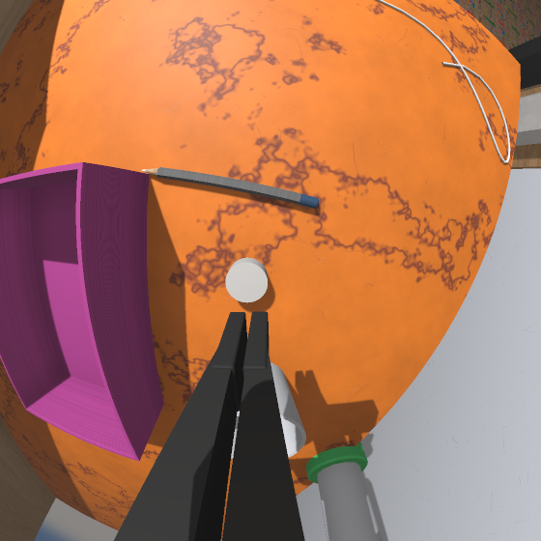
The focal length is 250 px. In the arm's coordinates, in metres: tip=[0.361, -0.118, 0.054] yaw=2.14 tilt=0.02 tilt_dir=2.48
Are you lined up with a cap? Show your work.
Cap: pixel (246, 280)
Where the gripper would land: (256, 274)
Error right in the image ~ -0.008 m
Error up in the image ~ -0.005 m
Image right, in the arm's axes = (cos(yaw), sin(yaw)) = (cos(2.14), sin(2.14)) = (-0.539, 0.842)
Image up, in the arm's axes = (-sin(yaw), cos(yaw)) = (-0.842, -0.539)
Move = error right * image right + error up * image up = -0.008 * (-0.539, 0.842) + (-0.005) * (-0.842, -0.539) = (0.009, -0.004) m
Target = tip + move = (0.361, -0.118) + (0.009, -0.004) = (0.370, -0.122) m
Length of the move = sqrt(0.009**2 + (-0.004)**2) = 0.010 m
Lined up (within 0.02 m)? 0.010 < 0.02, so yes
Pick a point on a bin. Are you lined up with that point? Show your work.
Bin: pixel (55, 304)
Where the gripper would land: (256, 274)
Error right in the image ~ -0.233 m
Error up in the image ~ -0.034 m
Image right, in the arm's axes = (cos(yaw), sin(yaw)) = (cos(2.14), sin(2.14)) = (-0.539, 0.842)
Image up, in the arm's axes = (-sin(yaw), cos(yaw)) = (-0.842, -0.539)
Move = error right * image right + error up * image up = -0.233 * (-0.539, 0.842) + (-0.034) * (-0.842, -0.539) = (0.154, -0.178) m
Target = tip + move = (0.361, -0.118) + (0.154, -0.178) = (0.515, -0.296) m
Length of the move = sqrt(0.154**2 + (-0.178)**2) = 0.235 m
Lined up (within 0.02 m)? 0.235 >= 0.02, so no
